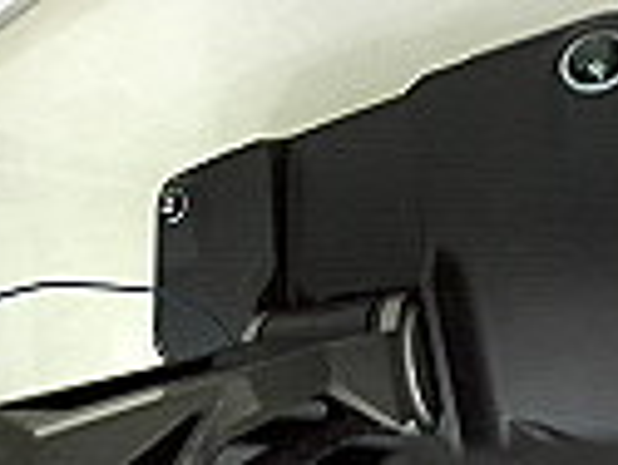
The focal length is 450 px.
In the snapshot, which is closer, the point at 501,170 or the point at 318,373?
the point at 318,373

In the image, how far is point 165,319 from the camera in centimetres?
65.1

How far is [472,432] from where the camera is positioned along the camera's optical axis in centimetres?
40.3

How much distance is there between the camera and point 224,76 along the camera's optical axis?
0.945 meters

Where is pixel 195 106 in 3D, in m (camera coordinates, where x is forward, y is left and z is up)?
(0.966, 0.248, 0.275)

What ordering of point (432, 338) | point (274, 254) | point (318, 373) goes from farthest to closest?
point (274, 254) > point (432, 338) > point (318, 373)

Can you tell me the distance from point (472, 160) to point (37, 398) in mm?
400

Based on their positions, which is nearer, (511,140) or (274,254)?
(511,140)

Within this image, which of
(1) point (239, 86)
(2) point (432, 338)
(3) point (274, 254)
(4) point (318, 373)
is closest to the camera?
(4) point (318, 373)

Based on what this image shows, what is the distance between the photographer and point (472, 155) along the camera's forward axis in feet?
1.450

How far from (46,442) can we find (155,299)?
53.8 cm

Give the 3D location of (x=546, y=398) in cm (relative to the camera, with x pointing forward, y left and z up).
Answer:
(38.9, -20.3, -14.2)

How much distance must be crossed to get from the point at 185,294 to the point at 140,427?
0.457 meters

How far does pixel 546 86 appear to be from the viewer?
420 millimetres

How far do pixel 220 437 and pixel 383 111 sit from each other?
1.472 feet

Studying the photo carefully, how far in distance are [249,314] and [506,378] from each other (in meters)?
0.297

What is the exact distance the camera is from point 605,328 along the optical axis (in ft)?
1.252

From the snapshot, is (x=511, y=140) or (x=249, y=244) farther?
(x=249, y=244)

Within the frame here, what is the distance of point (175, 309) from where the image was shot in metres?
0.641

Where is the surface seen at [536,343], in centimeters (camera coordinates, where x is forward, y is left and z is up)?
(39.8, -19.9, -9.8)

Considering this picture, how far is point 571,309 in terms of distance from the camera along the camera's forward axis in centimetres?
39.3

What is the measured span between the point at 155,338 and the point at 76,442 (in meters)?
0.506

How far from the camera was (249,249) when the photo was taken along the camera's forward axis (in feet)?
1.905
